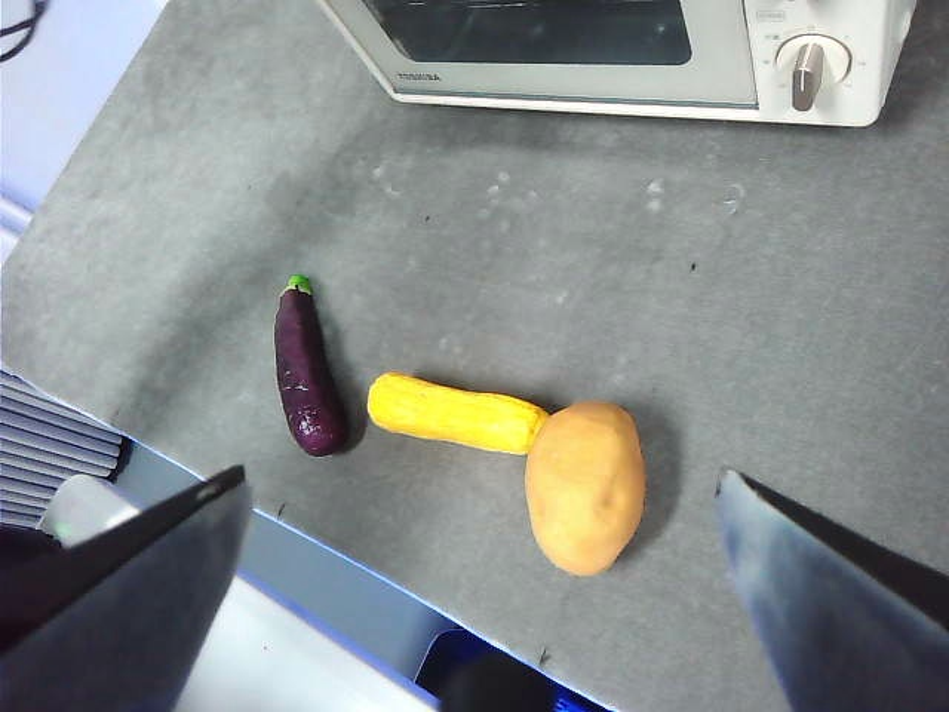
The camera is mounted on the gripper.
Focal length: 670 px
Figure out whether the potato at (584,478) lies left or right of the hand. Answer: right
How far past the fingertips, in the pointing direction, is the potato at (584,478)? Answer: ~0.177 m
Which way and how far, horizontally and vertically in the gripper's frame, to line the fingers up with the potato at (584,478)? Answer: right 0.050 m, down 0.109 m
